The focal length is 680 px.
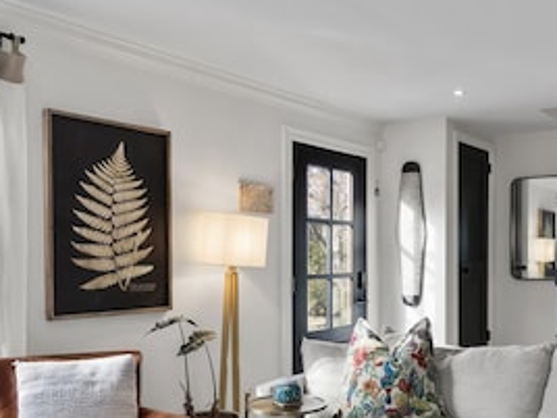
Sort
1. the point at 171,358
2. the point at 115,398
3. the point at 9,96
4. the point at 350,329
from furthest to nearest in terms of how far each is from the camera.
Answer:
the point at 350,329 → the point at 171,358 → the point at 9,96 → the point at 115,398

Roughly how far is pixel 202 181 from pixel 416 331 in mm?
1775

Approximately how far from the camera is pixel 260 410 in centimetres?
309

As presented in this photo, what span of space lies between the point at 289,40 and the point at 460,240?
2606 millimetres

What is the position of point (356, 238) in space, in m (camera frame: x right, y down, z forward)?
(0.63, 0.23, 5.39)

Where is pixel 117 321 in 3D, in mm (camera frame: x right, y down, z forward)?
(-841, 614, 3839)

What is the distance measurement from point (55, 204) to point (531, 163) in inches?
161

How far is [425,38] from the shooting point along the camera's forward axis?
3.54 metres

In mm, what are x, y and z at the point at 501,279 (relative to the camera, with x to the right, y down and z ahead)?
(2061, 644, 6048)

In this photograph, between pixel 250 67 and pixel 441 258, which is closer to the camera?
pixel 250 67

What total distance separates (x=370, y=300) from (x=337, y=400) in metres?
2.34

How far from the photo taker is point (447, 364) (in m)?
3.13

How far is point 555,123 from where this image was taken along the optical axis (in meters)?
5.57

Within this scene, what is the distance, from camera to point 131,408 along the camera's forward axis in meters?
2.91

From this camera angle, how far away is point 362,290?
17.7 feet

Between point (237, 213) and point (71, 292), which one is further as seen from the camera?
point (237, 213)

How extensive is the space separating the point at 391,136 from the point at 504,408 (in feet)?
10.4

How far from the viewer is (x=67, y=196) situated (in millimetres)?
3663

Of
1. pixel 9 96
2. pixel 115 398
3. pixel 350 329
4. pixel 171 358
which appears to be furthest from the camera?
pixel 350 329

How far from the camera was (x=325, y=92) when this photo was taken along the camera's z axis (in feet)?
15.6

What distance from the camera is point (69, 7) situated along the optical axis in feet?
11.4

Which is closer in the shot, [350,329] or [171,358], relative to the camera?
[171,358]

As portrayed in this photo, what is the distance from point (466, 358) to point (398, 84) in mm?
2031
